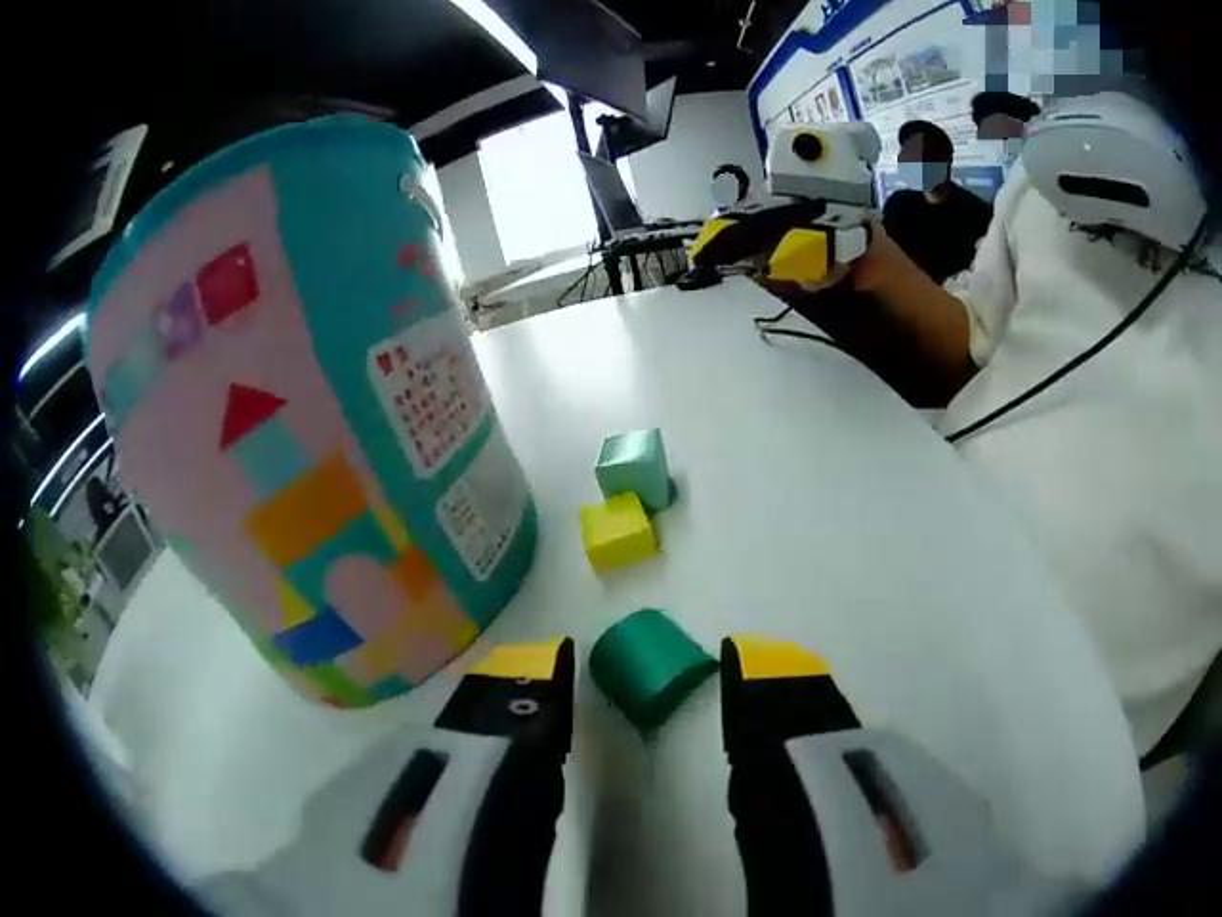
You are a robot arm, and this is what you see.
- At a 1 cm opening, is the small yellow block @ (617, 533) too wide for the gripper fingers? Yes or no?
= Yes.
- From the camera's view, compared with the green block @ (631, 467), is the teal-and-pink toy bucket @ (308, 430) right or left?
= left
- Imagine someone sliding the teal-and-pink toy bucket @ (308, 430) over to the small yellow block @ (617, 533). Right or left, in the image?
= right
